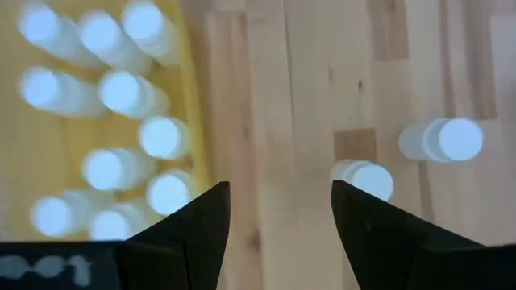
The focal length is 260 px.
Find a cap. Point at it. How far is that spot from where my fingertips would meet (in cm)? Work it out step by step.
Where the fingertips would meet: pixel (284, 193), depth ≈ 11.0 cm
Cap: pixel (169, 196), depth ≈ 22.4 cm
Forward = object depth - fingertip depth = 22.4 - 11.0 = 11.4 cm
Right of the fingertips ≈ -8.8 cm
Down from the fingertips ≈ 2.3 cm
Straight-line distance = √(forward² + right² + down²) = √(11.4² + (-8.8)² + 2.3²) = 14.6 cm
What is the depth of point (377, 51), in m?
0.29
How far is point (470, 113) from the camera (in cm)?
28.1
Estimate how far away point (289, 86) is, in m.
0.29
